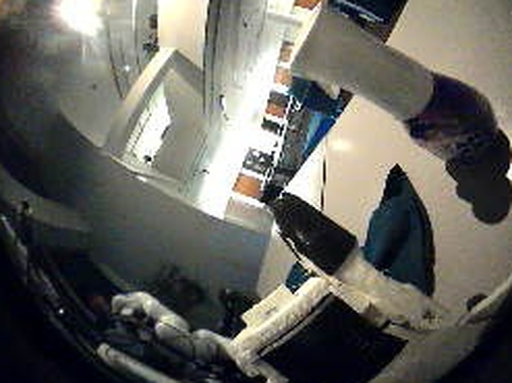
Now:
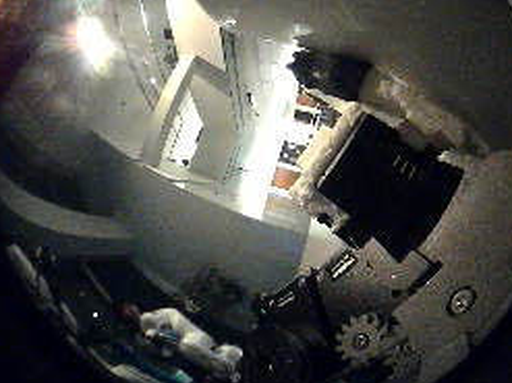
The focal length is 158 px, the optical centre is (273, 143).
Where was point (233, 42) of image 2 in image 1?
[214, 41]
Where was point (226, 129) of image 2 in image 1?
[194, 129]
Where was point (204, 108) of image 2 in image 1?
[173, 105]
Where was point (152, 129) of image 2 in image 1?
[119, 119]
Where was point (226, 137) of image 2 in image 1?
[194, 137]
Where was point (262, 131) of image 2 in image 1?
[229, 135]
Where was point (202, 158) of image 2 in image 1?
[166, 156]
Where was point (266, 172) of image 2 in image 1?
[229, 176]
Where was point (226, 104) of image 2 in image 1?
[198, 104]
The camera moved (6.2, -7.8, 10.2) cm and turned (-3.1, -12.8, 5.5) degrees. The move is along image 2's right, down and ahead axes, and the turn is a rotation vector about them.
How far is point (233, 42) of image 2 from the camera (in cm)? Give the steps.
Match in image 1: (214, 41)
Lens distortion: too large to triangulate
Depth by eye ~ 326.7 cm
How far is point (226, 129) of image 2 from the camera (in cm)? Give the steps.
Match in image 1: (194, 129)
Lens distortion: too large to triangulate
Depth by eye ~ 444.9 cm
